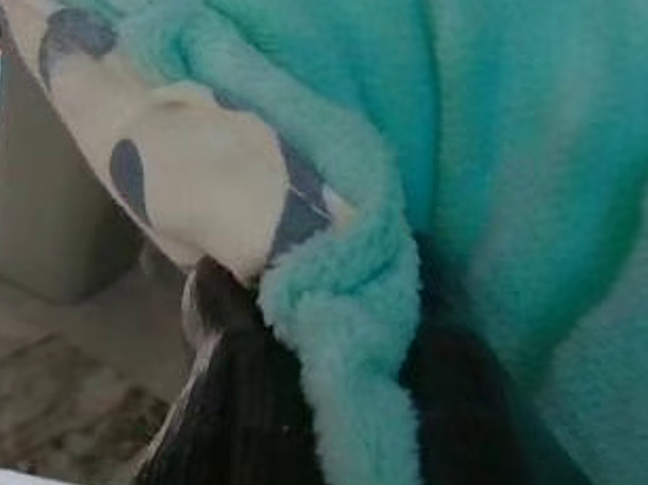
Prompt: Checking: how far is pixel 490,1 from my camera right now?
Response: 11 centimetres

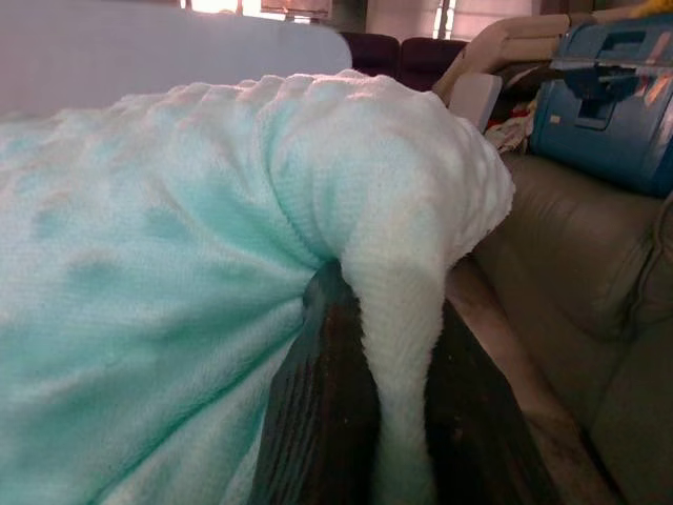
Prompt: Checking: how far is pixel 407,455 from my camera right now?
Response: 6 centimetres

